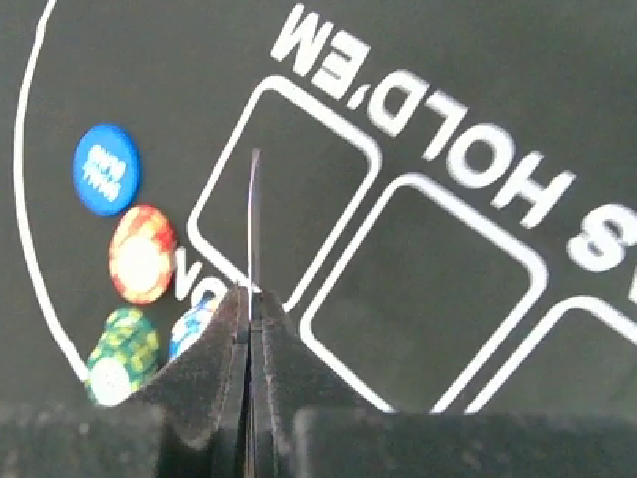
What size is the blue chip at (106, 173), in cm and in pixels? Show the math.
Real size ≈ 5.0 cm
Opposite edges: (106, 125), (106, 215)
Size in the image = 215 - 125 = 90 px
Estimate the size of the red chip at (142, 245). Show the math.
Real size ≈ 5.1 cm
Opposite edges: (142, 205), (142, 303)
Size in the image = 303 - 205 = 98 px
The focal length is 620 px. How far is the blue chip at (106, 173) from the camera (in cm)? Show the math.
Depth = focal length * real size / size in the image = 620 * 5.0 / 90 = 34.4 cm
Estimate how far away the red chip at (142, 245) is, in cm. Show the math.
Depth = focal length * real size / size in the image = 620 * 5.1 / 98 = 32.3 cm
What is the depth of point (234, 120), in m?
0.298
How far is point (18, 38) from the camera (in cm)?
38.1
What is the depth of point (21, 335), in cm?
41.3
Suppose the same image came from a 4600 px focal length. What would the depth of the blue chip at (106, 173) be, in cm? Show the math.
Depth = focal length * real size / size in the image = 4600 * 5.0 / 90 = 255.6 cm
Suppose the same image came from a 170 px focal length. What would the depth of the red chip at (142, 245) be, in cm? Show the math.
Depth = focal length * real size / size in the image = 170 * 5.1 / 98 = 8.8 cm
